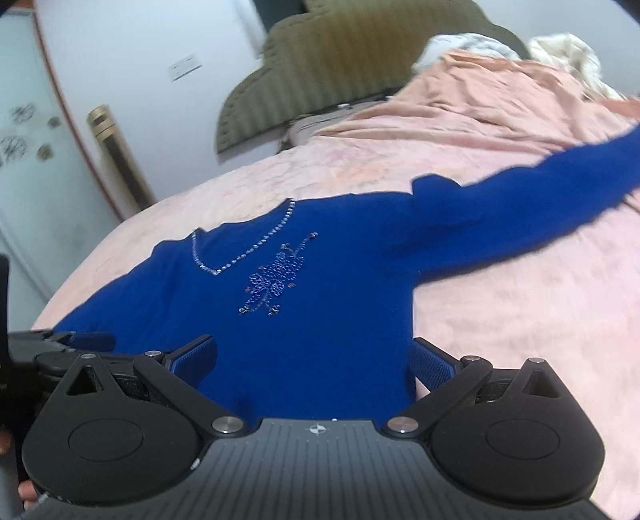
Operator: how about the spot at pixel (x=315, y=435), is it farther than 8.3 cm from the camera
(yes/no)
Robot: no
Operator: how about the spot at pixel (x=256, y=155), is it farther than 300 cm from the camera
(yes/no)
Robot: no
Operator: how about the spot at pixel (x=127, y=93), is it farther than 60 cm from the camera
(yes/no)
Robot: yes
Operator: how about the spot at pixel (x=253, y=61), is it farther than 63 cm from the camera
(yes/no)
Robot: yes
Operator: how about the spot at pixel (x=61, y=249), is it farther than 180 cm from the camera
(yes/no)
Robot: no
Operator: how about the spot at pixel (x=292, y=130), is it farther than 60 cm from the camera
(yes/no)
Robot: yes
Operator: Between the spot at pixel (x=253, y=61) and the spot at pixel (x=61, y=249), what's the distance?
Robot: 132.5 cm
